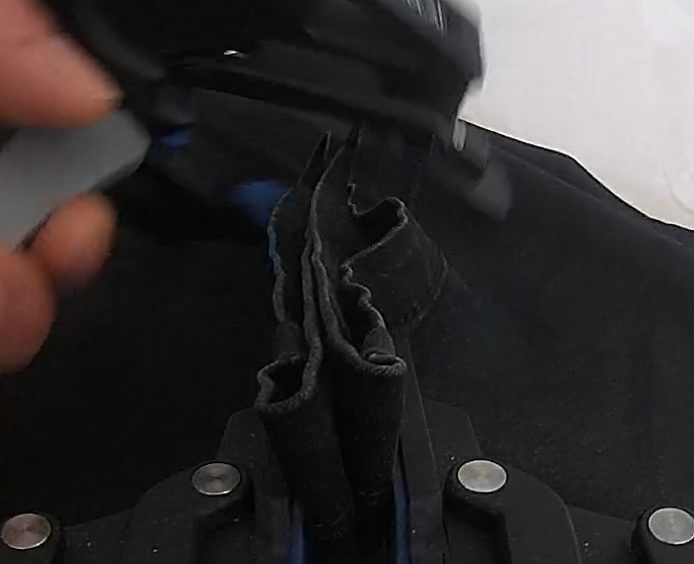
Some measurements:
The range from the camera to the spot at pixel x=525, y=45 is 480 mm.
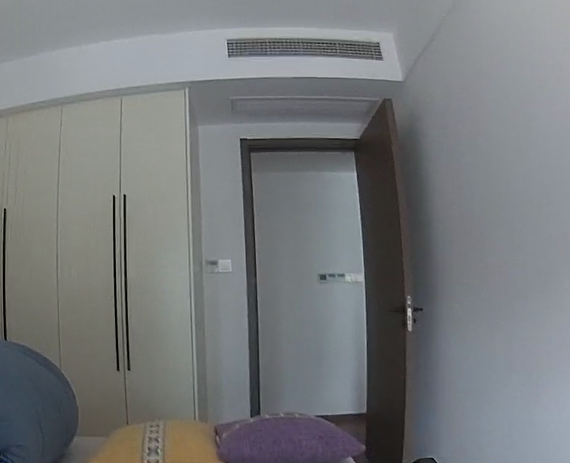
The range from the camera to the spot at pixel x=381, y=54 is 3275 mm.
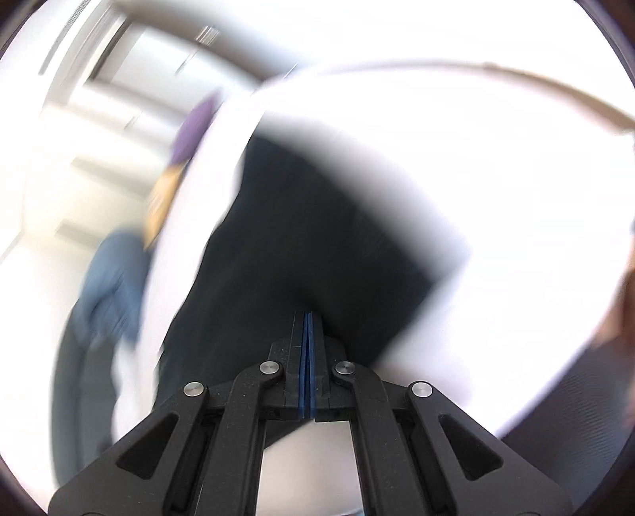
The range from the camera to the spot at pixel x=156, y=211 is 1028 mm.
